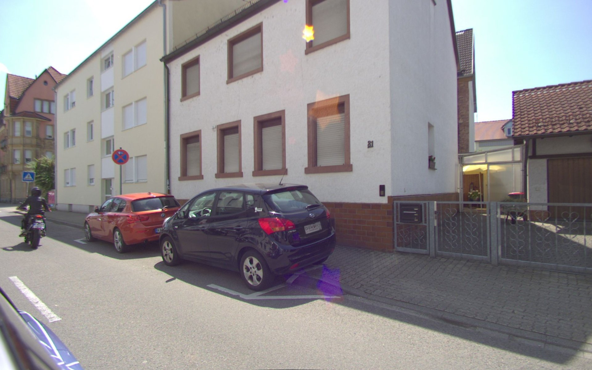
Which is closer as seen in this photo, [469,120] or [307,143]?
[307,143]

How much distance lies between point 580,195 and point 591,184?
0.44 meters

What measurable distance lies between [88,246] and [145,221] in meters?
2.60

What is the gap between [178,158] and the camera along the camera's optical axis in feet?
41.4

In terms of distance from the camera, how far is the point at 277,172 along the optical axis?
9.01 metres

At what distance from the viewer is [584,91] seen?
37.4 feet

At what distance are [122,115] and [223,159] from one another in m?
9.28

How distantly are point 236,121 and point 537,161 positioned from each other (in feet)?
34.4

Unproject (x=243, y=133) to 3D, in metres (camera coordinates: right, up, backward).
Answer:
(-1.56, 1.58, -10.00)

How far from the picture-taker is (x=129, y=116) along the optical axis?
16.3 m

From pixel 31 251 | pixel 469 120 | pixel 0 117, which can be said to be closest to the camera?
pixel 31 251

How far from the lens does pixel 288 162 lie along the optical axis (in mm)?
8753

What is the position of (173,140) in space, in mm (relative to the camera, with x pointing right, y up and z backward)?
(-4942, 1783, -12872)

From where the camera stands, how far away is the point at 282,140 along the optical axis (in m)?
9.07

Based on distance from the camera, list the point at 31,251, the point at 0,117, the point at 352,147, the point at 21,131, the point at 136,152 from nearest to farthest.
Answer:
the point at 352,147 < the point at 31,251 < the point at 136,152 < the point at 21,131 < the point at 0,117

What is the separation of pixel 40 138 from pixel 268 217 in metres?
48.3

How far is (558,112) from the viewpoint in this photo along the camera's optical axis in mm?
10475

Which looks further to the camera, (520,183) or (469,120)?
(469,120)

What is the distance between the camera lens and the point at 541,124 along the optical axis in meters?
10.0

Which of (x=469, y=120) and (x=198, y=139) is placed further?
(x=469, y=120)

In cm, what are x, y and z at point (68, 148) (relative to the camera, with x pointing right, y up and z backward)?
(-1648, 252, -2273)

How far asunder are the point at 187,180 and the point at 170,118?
288cm

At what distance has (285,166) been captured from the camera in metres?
8.86
